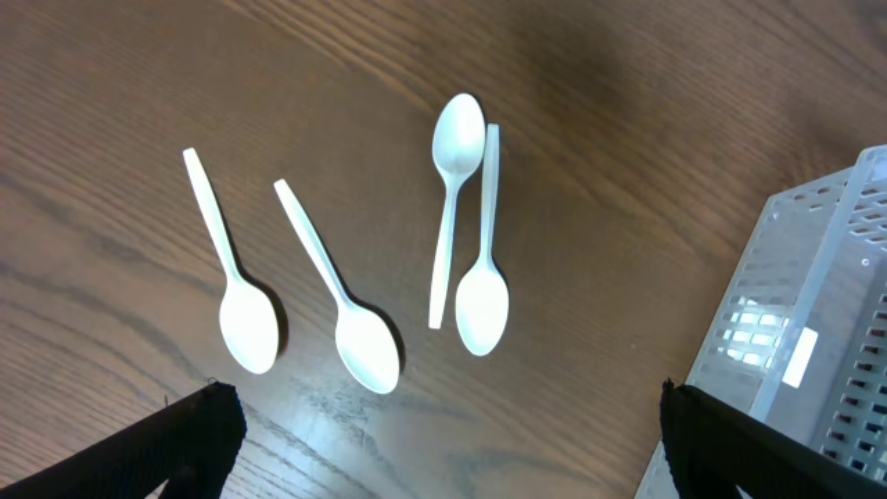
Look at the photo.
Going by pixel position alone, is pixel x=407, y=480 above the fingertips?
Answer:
no
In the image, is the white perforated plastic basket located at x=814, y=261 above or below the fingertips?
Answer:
above
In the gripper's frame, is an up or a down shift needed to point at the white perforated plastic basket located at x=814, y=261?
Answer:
down
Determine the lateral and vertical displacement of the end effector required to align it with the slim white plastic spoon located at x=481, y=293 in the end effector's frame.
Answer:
2.5 cm to the right, 9.5 cm down
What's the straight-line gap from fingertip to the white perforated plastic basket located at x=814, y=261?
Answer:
26.6 cm
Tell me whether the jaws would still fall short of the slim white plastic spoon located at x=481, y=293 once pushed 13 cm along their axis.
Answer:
yes
